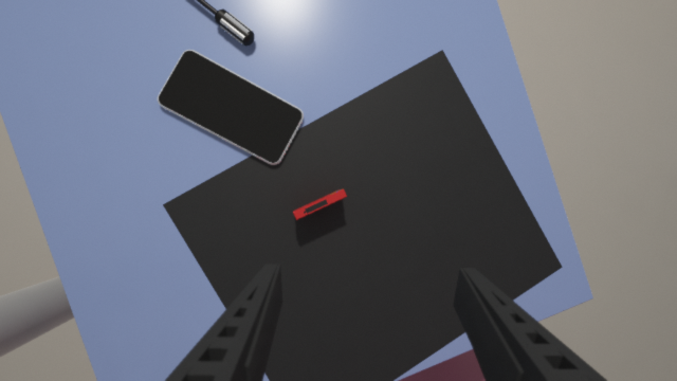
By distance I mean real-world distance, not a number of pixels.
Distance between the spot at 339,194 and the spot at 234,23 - 23cm
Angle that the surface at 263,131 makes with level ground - 0°
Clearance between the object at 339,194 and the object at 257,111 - 6cm
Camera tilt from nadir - 6°
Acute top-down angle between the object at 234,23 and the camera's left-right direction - 37°
